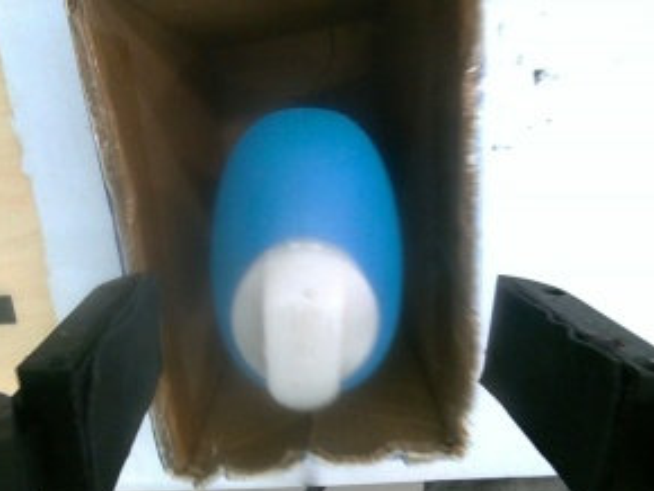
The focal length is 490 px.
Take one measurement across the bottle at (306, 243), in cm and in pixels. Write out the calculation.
Actual size ~ 8.3 cm
Opposite edges: (306, 109), (306, 411)
Apparent size = 411 - 109 = 302 px
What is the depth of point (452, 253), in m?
0.136
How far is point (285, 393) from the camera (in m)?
0.115
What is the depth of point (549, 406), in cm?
8.1
